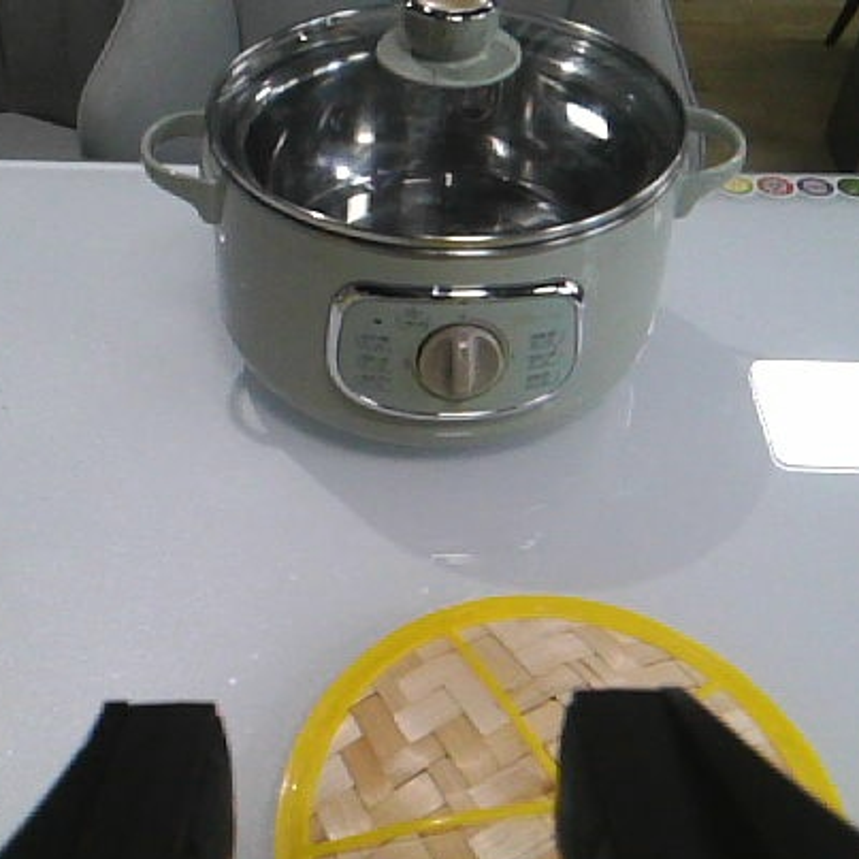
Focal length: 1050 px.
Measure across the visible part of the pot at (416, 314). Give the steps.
Actual size ≈ 25.4 cm
Edges: (214, 92), (649, 331)
Size in pixels = √((649 - 214)² + (331 - 92)²) = 496 px
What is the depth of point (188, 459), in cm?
56.3
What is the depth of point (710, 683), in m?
0.446
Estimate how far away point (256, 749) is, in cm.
44.9
